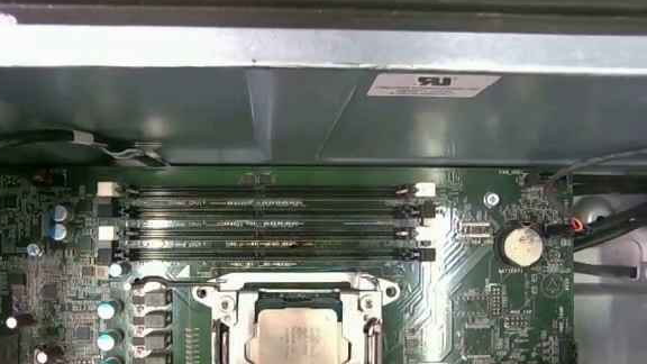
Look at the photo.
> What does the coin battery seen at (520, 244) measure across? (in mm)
Around 23mm
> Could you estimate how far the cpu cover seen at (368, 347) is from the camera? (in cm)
Around 22cm
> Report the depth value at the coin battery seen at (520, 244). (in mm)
Around 221mm
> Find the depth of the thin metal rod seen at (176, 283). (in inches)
Around 9in
